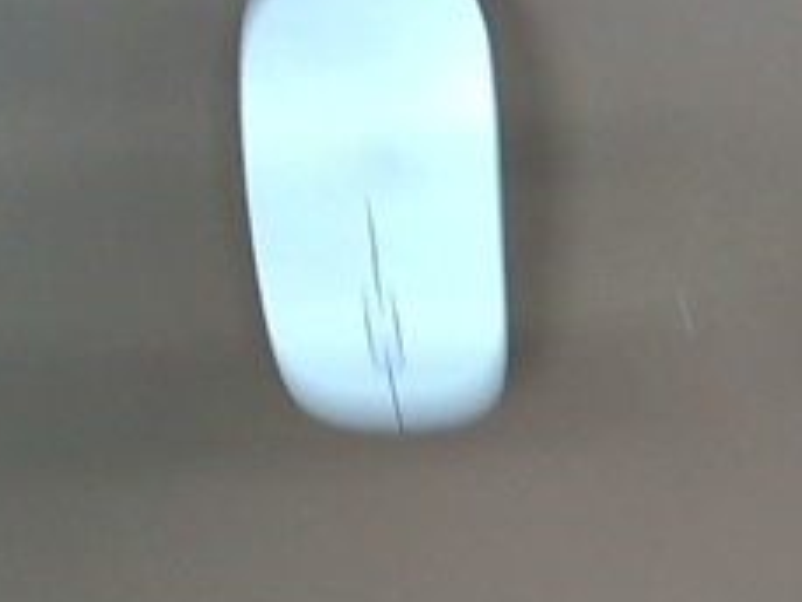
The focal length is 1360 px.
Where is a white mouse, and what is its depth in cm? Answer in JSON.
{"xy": [365, 57], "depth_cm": 31.5}
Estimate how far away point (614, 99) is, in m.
0.33
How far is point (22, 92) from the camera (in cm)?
32.9
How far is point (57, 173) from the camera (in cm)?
33.4
